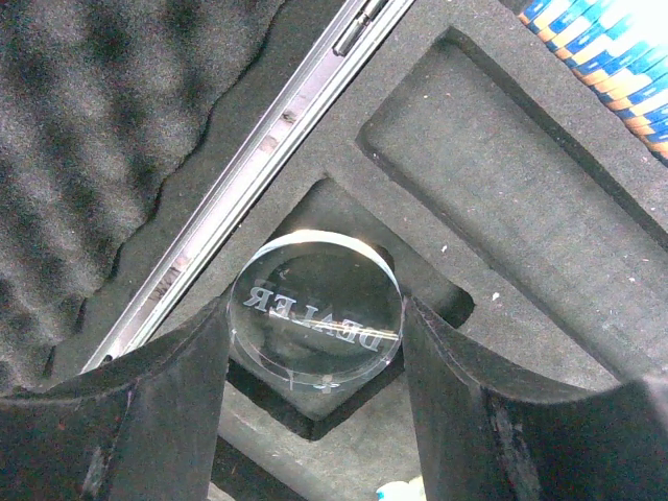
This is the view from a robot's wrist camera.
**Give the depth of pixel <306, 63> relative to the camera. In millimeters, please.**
112 millimeters.

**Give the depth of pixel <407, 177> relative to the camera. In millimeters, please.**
139 millimeters.

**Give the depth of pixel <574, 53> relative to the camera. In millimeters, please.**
102 millimeters.

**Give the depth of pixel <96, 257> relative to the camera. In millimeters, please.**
145 millimeters.

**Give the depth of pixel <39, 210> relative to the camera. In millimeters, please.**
125 millimeters.

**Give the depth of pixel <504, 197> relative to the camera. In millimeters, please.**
140 millimeters.

